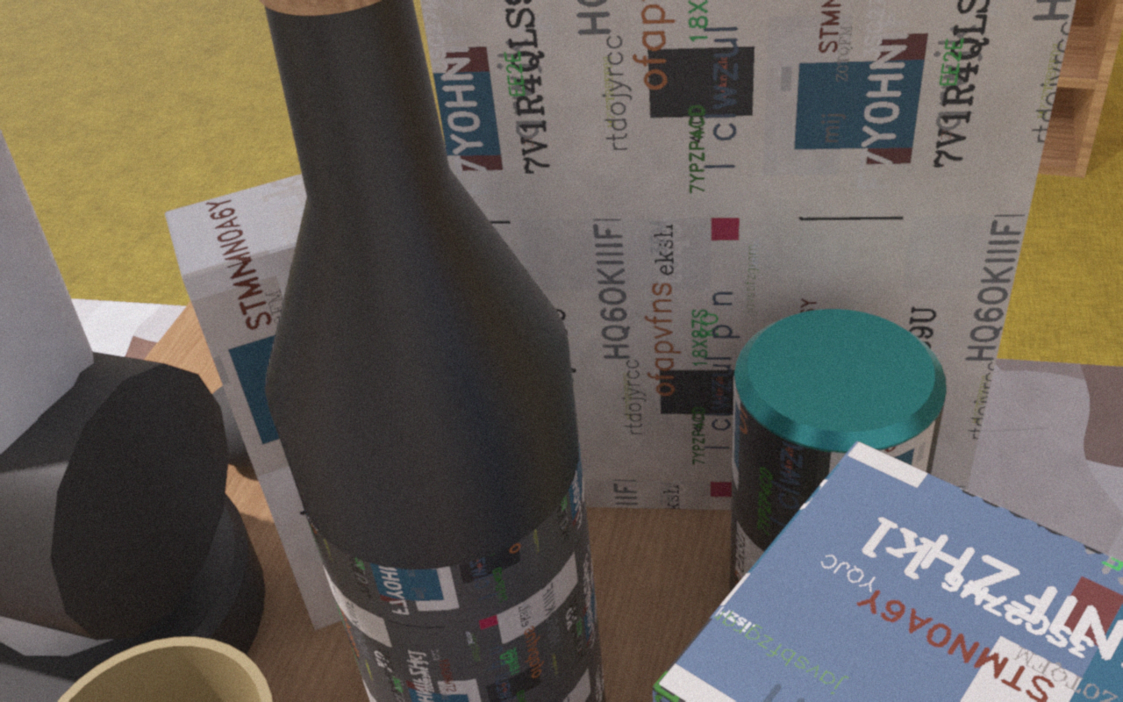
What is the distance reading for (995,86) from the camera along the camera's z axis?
0.34 metres

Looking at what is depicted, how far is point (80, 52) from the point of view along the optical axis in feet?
7.57

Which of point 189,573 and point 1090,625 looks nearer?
point 1090,625

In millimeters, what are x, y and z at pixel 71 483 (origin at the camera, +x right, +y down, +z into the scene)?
(-149, 40, 350)

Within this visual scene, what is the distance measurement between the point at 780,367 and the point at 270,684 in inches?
8.99

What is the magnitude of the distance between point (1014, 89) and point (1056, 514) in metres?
0.20

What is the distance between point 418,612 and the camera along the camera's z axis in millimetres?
296

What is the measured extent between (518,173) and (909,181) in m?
0.13

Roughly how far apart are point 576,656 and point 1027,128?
210mm

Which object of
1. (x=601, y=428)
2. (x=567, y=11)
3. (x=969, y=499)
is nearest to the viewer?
(x=969, y=499)

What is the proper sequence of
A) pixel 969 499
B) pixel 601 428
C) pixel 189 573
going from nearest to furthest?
1. pixel 969 499
2. pixel 189 573
3. pixel 601 428

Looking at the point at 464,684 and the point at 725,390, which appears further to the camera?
the point at 725,390

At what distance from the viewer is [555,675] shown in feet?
1.09

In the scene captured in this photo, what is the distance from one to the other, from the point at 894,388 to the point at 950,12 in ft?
0.37

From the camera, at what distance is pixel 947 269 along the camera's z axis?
0.39 meters

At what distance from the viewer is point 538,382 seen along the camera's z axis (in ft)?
0.89

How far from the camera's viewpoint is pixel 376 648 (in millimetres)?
317

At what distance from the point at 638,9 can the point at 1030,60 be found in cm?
11.6

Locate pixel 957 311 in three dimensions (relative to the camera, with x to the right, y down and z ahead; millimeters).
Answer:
(138, -14, 402)

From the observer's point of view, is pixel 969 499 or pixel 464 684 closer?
pixel 969 499

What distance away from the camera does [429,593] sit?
290 millimetres

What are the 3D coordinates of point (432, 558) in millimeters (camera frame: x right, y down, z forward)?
(-31, 50, 281)

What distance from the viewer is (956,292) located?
1.302 ft
